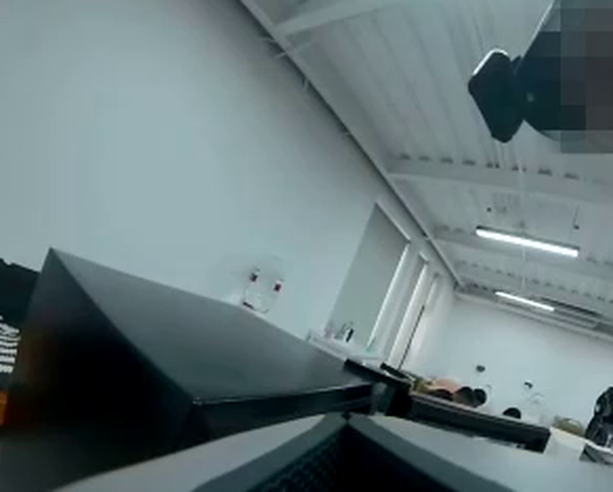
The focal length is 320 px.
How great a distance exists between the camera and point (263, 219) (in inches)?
99.83

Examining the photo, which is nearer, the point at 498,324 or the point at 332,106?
the point at 332,106

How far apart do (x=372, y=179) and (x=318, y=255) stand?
1104 millimetres

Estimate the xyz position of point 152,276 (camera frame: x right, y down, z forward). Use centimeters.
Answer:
(-101.3, 19.2, 200.4)

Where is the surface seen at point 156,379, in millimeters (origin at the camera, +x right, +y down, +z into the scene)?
(-88, 75, 168)

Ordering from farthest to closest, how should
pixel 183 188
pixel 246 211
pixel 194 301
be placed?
pixel 246 211
pixel 183 188
pixel 194 301

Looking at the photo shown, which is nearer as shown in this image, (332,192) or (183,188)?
(183,188)

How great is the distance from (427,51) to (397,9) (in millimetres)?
353

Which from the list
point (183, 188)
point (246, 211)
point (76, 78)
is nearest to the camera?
point (76, 78)

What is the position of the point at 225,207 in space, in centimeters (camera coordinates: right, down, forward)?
(-58.4, -28.1, 228.1)

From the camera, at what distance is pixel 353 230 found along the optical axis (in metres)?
3.409

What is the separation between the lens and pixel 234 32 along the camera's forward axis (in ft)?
6.530

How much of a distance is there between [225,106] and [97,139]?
863 millimetres

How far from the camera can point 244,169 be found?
231.8 centimetres

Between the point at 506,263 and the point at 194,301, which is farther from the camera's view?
the point at 506,263

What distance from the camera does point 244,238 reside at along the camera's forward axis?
8.027ft

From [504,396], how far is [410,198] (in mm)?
3516

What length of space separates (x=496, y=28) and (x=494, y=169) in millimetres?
1473

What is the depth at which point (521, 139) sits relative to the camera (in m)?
2.121

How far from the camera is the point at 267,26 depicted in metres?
1.978

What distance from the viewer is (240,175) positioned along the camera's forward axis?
90.83 inches

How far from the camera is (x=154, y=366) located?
0.174m

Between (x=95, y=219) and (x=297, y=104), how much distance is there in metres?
1.714
